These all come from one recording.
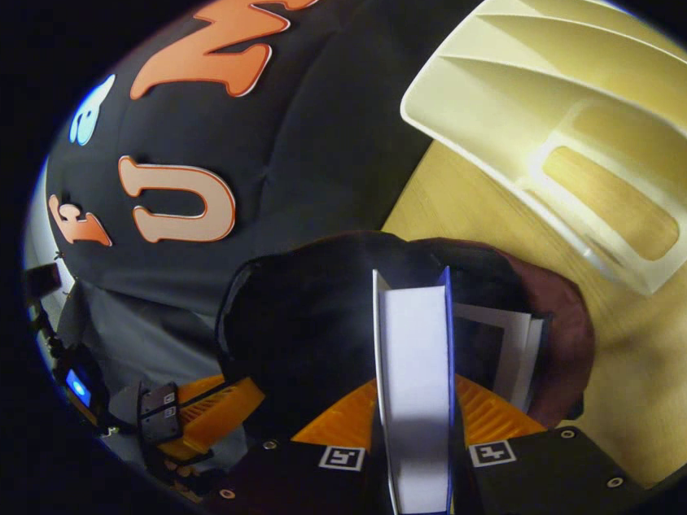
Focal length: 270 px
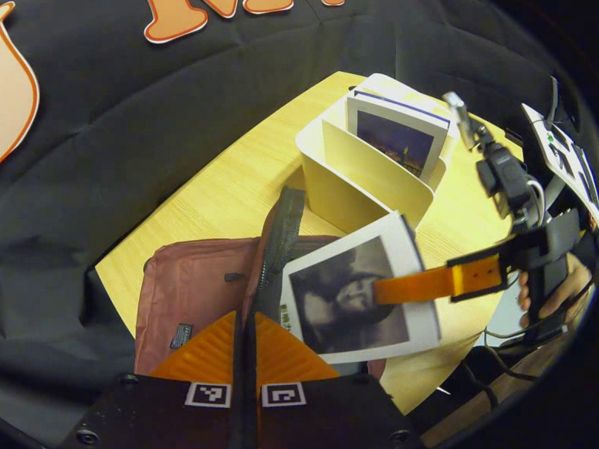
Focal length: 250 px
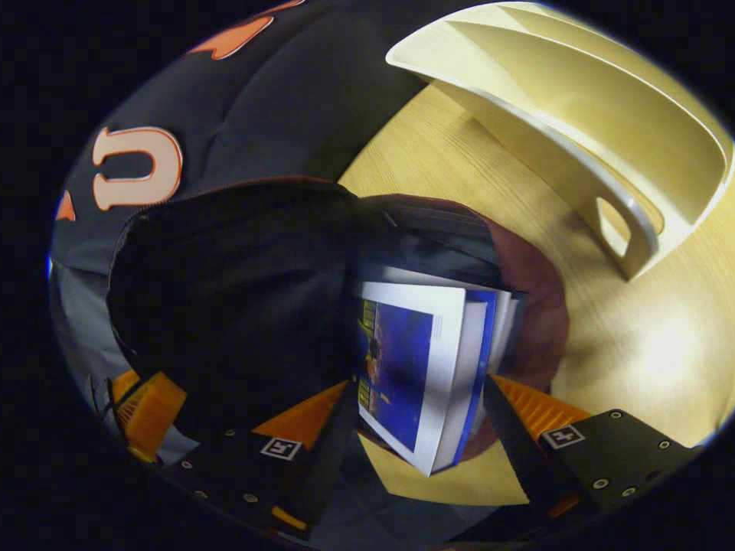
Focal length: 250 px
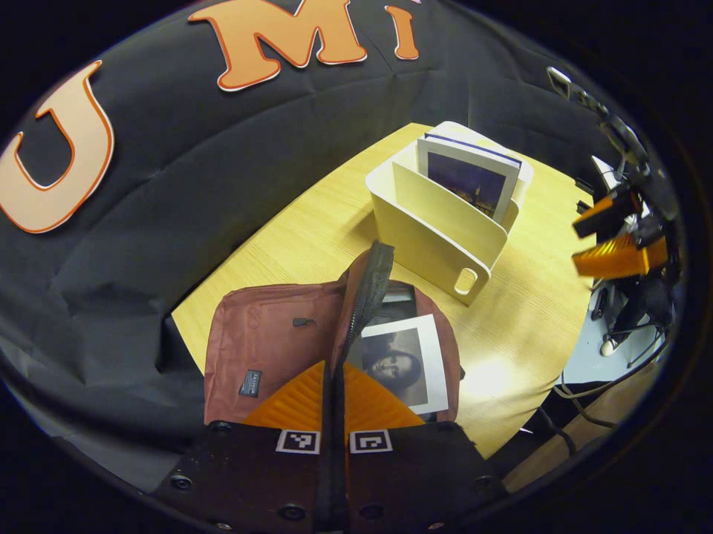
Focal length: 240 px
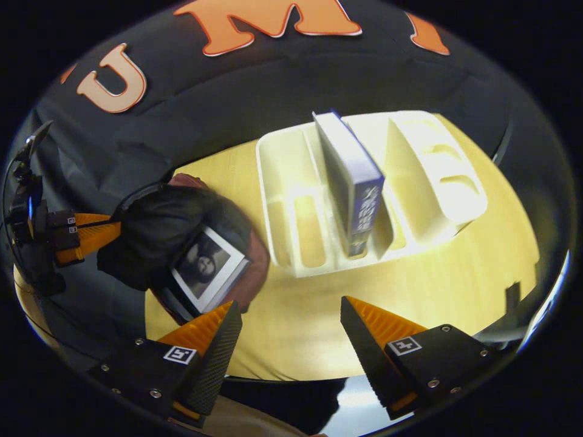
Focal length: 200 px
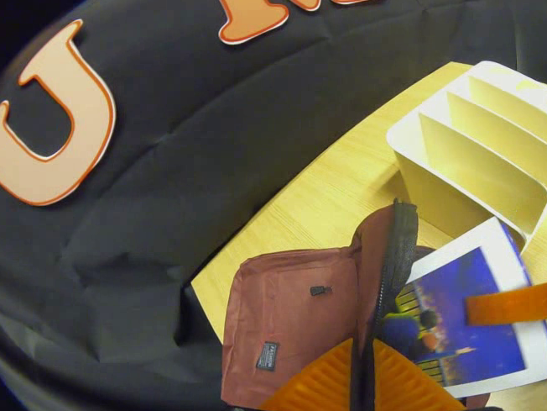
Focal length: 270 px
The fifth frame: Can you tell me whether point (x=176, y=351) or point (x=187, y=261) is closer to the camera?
point (x=176, y=351)
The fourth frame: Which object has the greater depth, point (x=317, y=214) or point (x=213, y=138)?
point (x=317, y=214)
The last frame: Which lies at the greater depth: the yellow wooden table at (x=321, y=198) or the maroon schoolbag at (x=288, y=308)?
the yellow wooden table
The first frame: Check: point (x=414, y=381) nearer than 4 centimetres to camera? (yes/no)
no
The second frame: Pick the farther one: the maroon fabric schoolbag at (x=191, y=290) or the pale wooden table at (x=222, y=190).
the pale wooden table
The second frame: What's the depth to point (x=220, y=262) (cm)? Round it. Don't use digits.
thirty-nine centimetres
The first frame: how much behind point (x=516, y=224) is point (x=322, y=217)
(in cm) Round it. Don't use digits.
thirty-one centimetres
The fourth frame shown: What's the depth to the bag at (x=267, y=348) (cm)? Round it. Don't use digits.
thirty-three centimetres
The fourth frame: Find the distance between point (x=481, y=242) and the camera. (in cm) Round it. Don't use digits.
thirty-nine centimetres
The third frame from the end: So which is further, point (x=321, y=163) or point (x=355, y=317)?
point (x=321, y=163)
